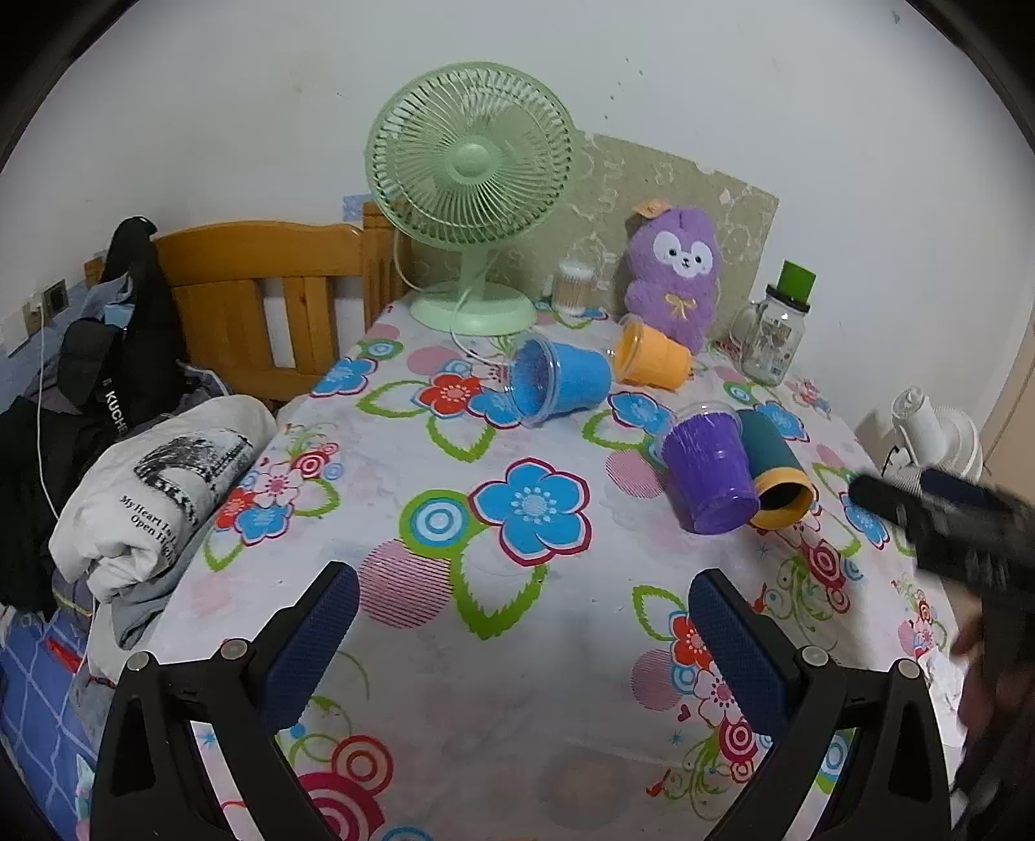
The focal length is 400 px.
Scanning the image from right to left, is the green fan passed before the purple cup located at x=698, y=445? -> no
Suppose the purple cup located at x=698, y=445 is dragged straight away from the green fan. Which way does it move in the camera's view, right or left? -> right
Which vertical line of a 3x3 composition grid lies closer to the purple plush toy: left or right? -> right
